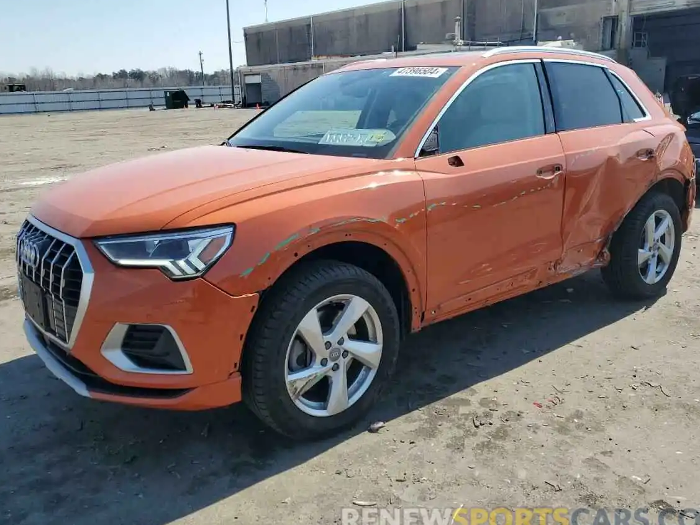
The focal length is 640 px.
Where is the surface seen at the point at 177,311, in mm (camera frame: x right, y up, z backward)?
(-705, -201, -2611)

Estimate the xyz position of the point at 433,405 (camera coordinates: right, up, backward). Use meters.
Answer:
(0.46, -0.78, -3.50)

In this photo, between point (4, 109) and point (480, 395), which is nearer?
point (480, 395)

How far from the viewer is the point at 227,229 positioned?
2688 mm

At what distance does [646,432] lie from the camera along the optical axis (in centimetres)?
319

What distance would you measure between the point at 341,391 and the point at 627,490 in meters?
1.35

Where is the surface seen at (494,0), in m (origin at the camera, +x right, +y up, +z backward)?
(11.36, 20.62, -49.90)

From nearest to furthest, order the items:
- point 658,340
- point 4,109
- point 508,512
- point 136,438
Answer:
point 508,512
point 136,438
point 658,340
point 4,109

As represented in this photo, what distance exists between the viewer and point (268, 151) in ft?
12.0

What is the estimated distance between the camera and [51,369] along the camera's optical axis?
2963 mm

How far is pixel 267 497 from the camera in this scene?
2752mm

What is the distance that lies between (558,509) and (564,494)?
114mm

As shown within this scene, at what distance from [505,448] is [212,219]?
176 centimetres

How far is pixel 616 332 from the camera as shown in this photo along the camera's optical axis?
4.44 meters

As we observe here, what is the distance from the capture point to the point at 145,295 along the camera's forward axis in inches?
102

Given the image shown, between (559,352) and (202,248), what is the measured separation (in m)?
2.56

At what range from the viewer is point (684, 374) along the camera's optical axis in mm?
3801

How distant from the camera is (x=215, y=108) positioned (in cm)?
5273

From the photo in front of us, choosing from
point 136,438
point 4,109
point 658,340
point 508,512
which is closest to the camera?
point 508,512

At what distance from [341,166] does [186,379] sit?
4.14 ft

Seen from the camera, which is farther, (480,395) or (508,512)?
(480,395)

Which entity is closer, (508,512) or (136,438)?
(508,512)

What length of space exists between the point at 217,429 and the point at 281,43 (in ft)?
246
